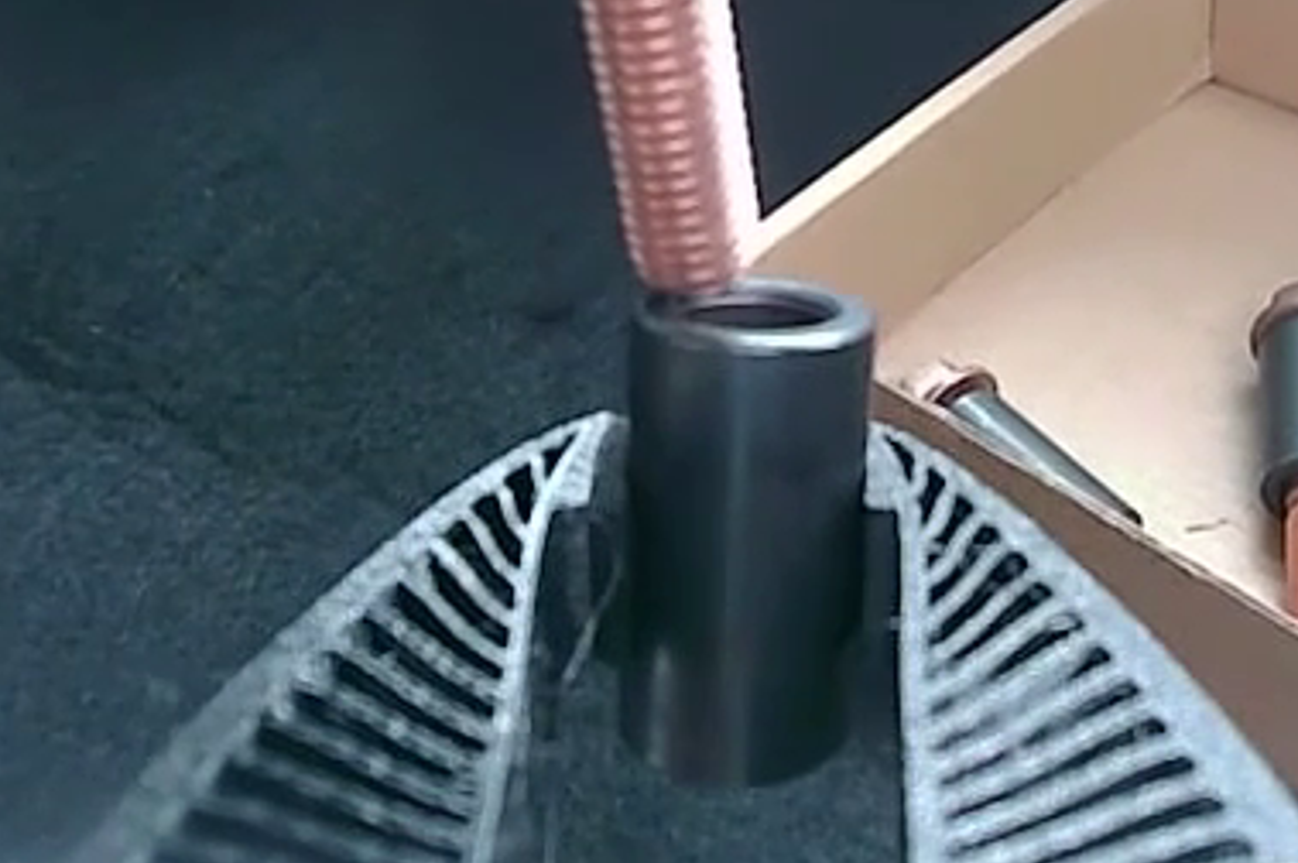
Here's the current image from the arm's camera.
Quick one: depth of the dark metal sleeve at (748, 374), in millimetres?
~115mm
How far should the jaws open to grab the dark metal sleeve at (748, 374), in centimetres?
~1.9cm
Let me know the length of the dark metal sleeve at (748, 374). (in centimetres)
~4.0cm
